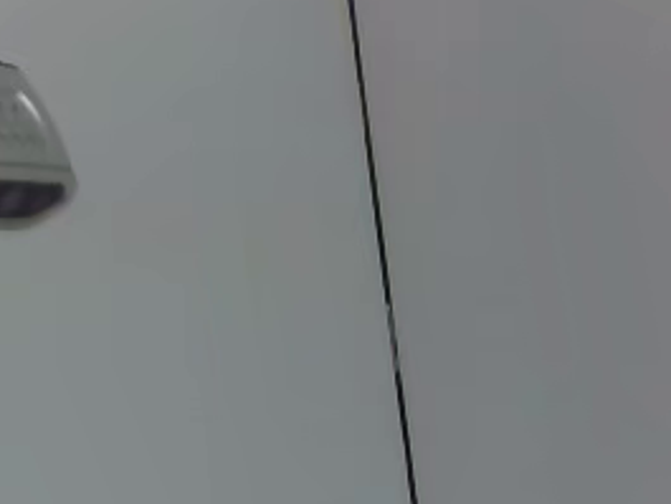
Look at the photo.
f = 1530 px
Operator: The point at [545, 181] and the point at [431, 479]: which of them is farther from the lens?
1. the point at [431, 479]
2. the point at [545, 181]
Robot: 1
Operator: how far away is the point at [272, 41] from the camera in this shot
1. 0.99 m
2. 1.59 m
Robot: 1
Operator: Guess how far the point at [330, 252] is from the lens.
1. 1.82 m
2. 1.00 m
3. 3.32 m
Robot: 2
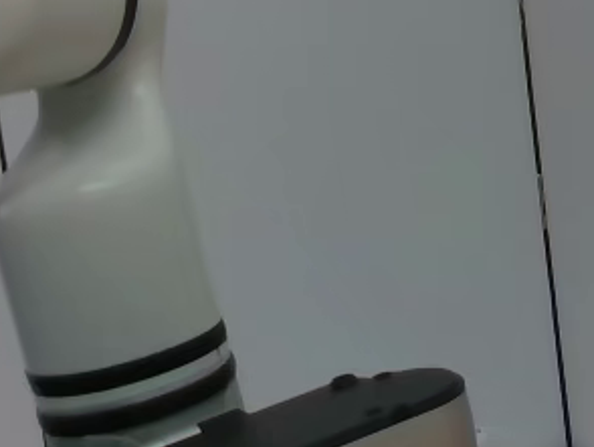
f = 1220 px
Operator: how far away is the point at [360, 356] from the camera in this shot
1. 0.94 m
2. 1.85 m
Robot: 1
Operator: Guess how far the point at [170, 110] is from the lens.
1. 0.90 m
2. 1.45 m
3. 0.55 m
Robot: 1
